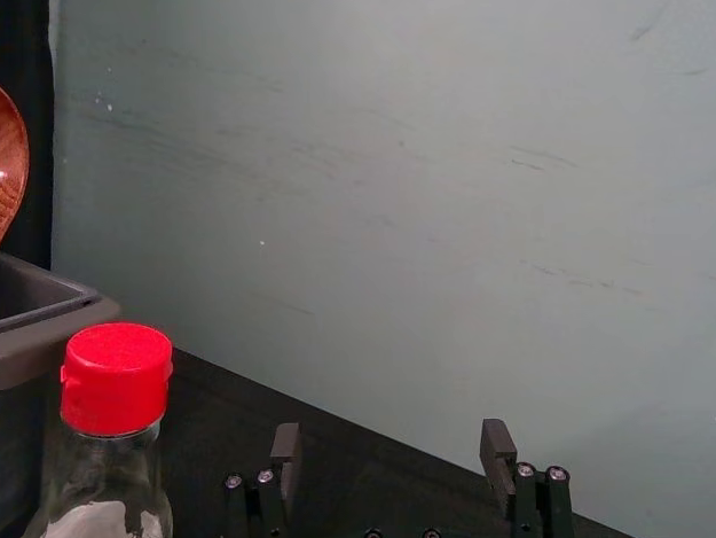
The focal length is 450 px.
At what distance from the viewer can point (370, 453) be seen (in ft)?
1.225

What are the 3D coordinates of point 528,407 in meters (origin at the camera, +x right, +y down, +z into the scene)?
(0.259, 0.211, 0.681)

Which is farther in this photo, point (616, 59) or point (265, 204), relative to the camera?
point (265, 204)

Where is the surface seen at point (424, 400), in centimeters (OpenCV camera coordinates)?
(10.7, 21.3, 72.8)

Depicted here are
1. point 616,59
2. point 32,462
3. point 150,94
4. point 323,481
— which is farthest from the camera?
point 150,94

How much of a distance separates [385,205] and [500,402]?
13.71 inches

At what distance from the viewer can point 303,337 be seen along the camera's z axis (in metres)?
0.764

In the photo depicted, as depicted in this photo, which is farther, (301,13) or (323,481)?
(301,13)

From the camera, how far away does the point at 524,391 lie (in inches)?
26.68

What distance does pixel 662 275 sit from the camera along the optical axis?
23.04 inches

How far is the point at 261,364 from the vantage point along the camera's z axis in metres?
0.802

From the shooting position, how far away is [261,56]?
2.182 feet

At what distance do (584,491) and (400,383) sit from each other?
1.066ft

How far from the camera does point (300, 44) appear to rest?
0.644 meters

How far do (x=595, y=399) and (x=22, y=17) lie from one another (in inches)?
41.07

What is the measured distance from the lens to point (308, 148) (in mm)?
679

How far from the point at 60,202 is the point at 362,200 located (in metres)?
0.590

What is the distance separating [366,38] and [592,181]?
0.359 m

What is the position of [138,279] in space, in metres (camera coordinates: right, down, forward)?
(-0.408, 0.019, 0.835)

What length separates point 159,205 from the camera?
0.781m

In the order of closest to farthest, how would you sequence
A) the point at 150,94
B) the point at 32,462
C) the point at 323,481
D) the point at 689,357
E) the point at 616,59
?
the point at 32,462
the point at 323,481
the point at 616,59
the point at 689,357
the point at 150,94

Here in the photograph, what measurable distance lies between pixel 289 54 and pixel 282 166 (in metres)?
0.161
